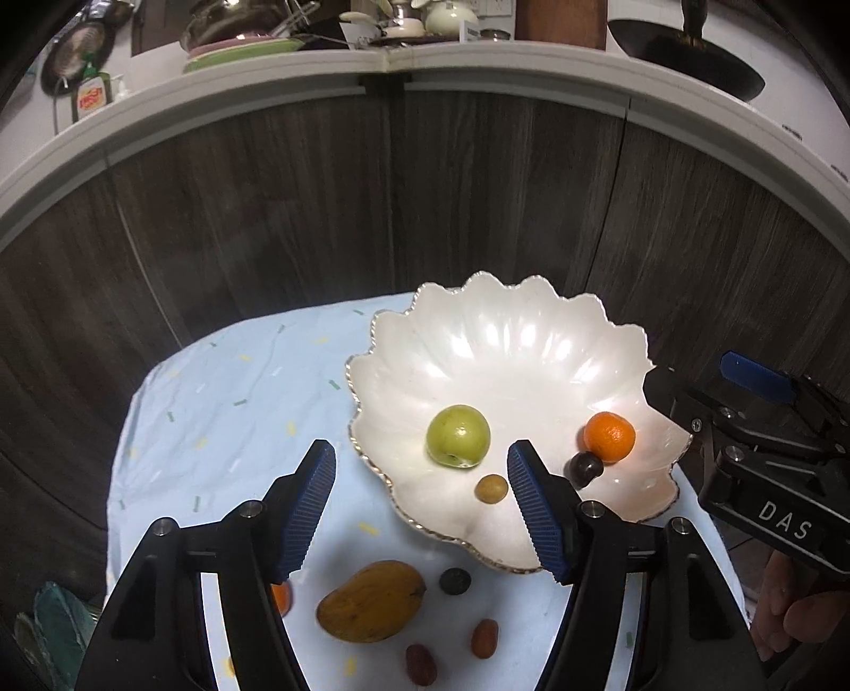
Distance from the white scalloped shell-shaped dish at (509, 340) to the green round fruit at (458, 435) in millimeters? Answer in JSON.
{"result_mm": 150}
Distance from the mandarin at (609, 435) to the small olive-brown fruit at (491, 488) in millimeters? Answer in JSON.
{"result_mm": 104}
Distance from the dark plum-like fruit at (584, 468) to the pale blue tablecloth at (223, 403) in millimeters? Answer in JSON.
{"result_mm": 341}
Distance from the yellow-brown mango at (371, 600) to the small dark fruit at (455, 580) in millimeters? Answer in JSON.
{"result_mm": 60}
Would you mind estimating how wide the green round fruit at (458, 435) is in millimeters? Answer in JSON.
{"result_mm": 47}
